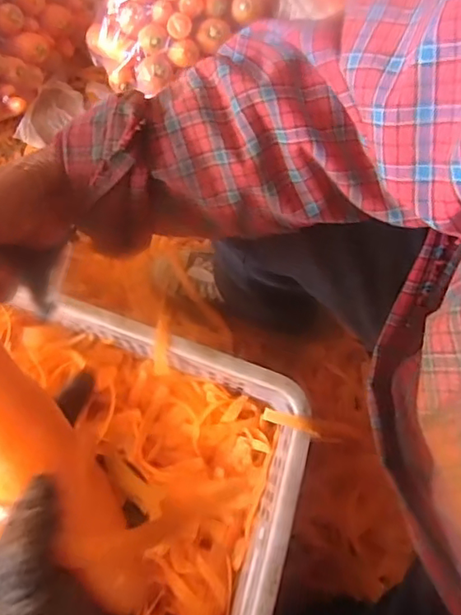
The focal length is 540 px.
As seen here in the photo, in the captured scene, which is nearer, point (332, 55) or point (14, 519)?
point (14, 519)

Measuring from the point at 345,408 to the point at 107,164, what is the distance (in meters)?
0.55

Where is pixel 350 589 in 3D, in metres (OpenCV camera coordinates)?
(0.128, 0.306, 0.720)

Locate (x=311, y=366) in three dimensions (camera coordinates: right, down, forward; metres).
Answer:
(0.103, 0.068, 0.787)

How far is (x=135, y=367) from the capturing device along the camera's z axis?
64.8 centimetres

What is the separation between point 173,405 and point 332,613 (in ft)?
1.01

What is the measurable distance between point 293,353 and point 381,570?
0.851 ft

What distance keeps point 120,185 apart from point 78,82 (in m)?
0.72

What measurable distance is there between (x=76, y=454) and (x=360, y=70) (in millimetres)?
243

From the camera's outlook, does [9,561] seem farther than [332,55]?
No

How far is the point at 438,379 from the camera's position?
0.28m

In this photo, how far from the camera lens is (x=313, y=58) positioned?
0.971ft

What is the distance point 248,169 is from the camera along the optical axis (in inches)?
12.27

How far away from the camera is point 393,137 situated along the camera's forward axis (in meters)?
0.26

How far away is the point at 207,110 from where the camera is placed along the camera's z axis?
0.31 meters

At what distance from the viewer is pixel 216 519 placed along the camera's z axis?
667 mm

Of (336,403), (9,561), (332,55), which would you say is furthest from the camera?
(336,403)

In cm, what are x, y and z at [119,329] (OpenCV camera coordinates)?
(-11.5, 1.6, 55.0)

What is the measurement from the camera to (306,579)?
0.72 metres

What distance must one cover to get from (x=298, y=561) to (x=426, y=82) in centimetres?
60.1

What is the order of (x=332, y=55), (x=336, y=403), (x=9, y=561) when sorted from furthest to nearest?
(x=336, y=403)
(x=332, y=55)
(x=9, y=561)

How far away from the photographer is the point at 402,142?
261mm

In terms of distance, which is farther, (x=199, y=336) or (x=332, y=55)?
(x=199, y=336)
